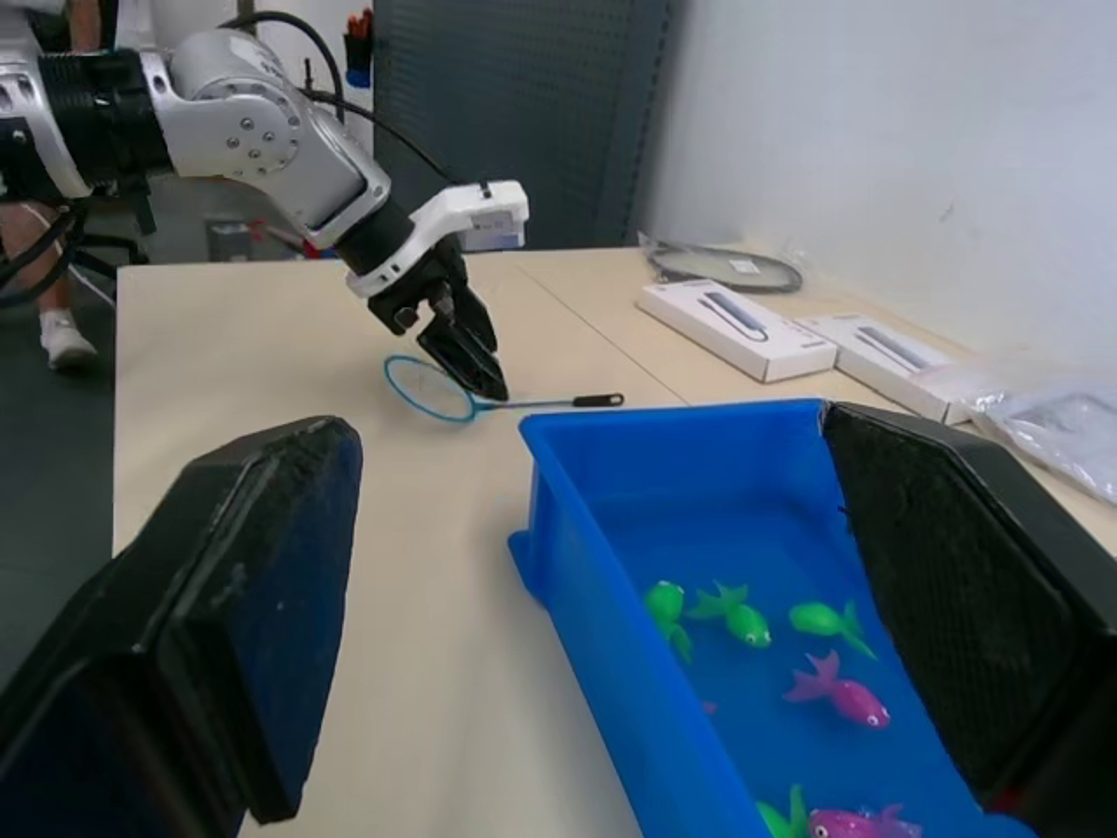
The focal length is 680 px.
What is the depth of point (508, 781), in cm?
25.2
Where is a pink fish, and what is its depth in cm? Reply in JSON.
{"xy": [850, 699], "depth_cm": 27.8}
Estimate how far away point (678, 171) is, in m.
0.962
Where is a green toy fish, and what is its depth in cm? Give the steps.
Location: (746, 624)
Opposite edges: (699, 593), (767, 626)
Size in pixels = sqrt((767 - 699)^2 + (626 - 593)^2) = 76 px
Real size: about 3.5 cm
Distance = focal length * real size / size in pixels = 680 * 3.5 / 76 = 31.3 cm
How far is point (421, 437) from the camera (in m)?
0.438
